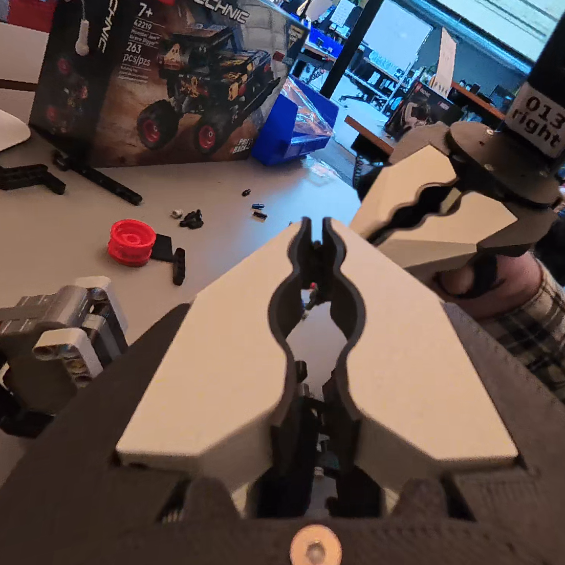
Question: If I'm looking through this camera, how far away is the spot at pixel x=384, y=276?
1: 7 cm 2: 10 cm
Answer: 2

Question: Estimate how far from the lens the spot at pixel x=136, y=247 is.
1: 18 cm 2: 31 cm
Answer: 2

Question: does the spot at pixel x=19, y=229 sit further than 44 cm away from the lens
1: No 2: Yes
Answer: 1

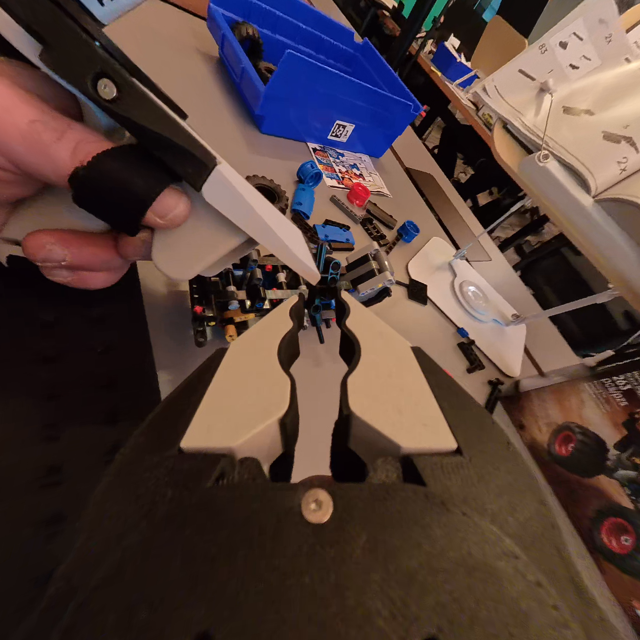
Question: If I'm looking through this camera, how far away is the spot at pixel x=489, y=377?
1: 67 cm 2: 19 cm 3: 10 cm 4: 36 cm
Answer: 4

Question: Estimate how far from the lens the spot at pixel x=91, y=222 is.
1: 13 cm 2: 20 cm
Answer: 1

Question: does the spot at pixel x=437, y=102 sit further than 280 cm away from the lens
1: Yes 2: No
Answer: 2

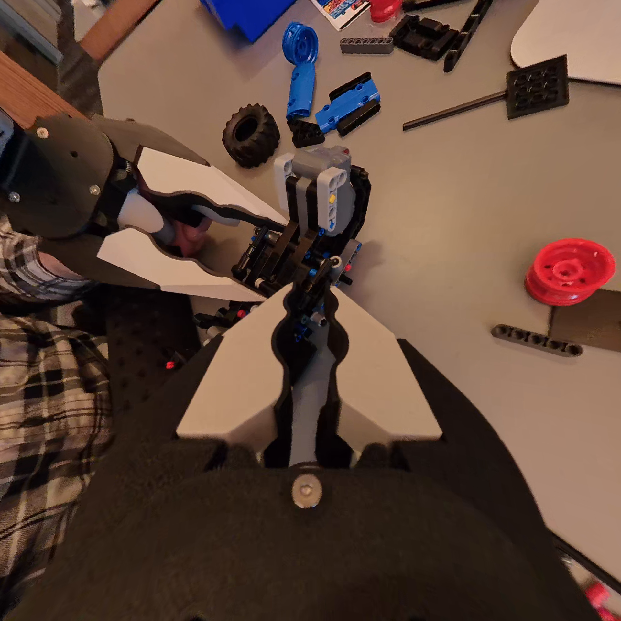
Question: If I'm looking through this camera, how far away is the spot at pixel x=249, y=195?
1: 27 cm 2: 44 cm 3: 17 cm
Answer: 3

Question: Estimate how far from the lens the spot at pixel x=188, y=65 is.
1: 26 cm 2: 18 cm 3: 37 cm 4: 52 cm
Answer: 3

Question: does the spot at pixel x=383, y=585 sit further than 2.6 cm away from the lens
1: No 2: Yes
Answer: 2

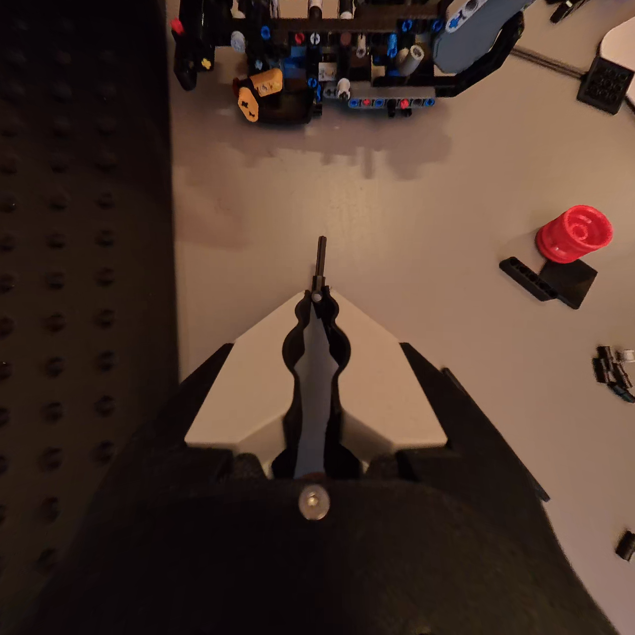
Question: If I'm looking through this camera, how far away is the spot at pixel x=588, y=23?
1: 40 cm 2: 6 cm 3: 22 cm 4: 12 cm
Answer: 3

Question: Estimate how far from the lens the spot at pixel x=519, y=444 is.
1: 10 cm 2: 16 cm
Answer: 2

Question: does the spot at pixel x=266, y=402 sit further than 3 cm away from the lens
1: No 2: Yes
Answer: 2

